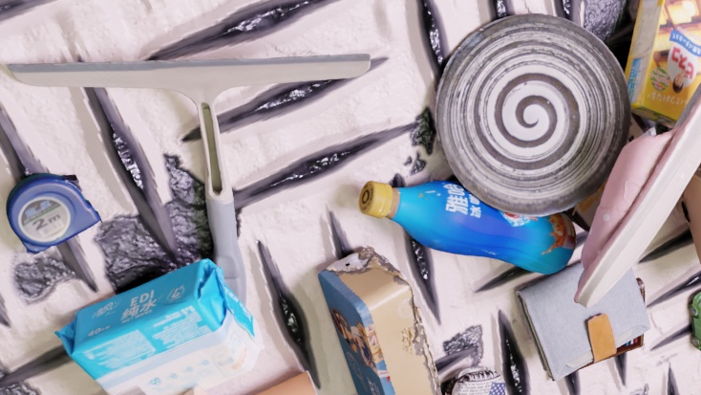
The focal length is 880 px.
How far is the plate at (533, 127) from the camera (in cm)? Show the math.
Edges: (533, 13), (533, 215)
Actual size ~ 18.1 cm
Size in the image = 215 - 13 = 202 px
Depth = focal length * actual size / size in the image = 880 * 18.1 / 202 = 78.9 cm
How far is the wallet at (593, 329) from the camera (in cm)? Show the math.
Edges: (576, 264), (576, 372)
Actual size ~ 12.0 cm
Size in the image = 372 - 264 = 108 px
Depth = focal length * actual size / size in the image = 880 * 12.0 / 108 = 97.8 cm
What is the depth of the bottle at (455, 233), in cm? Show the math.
Edges: (360, 192), (574, 252)
Actual size ~ 20.3 cm
Size in the image = sqrt((574 - 360)**2 + (252 - 192)**2) = 222 px
Depth = focal length * actual size / size in the image = 880 * 20.3 / 222 = 80.5 cm
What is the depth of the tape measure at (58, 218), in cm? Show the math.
Edges: (12, 229), (80, 188)
Actual size ~ 5.9 cm
Size in the image = sqrt((80 - 12)**2 + (229 - 188)**2) = 79 px
Depth = focal length * actual size / size in the image = 880 * 5.9 / 79 = 65.7 cm
